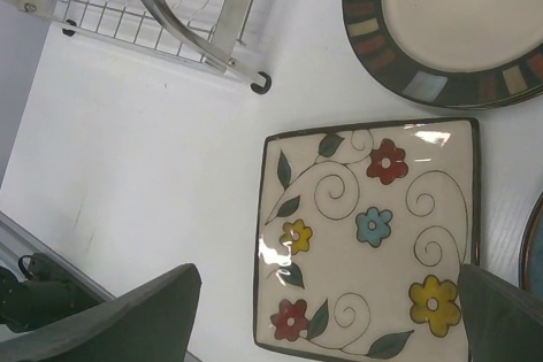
Prompt: Forward distance along the gripper's axis, fingertips to the rack @ <147, 0>? Give it in inches.
Response: 10.8

Prompt: Can you tell how far the square flowered plate @ <367, 230> is from the camera? Give it in inches.
Response: 16.2

Prompt: How far away along the pointing direction is the round plate @ <478, 25> from the gripper fingertips? Give it in inches.
Response: 10.4

Prompt: How far across, left or right, is the round plate @ <478, 25> from the jaws? Give it in inches. Count right as positive.
Response: 4.7

Prompt: Find the left/right offset of the square flowered plate @ <367, 230> relative to the tips of the gripper. Give it in inches. Count right as positive.
Response: 1.4

Prompt: Quick one: is the rack @ <147, 0> leftward of the tool tip? True or false?
Response: true

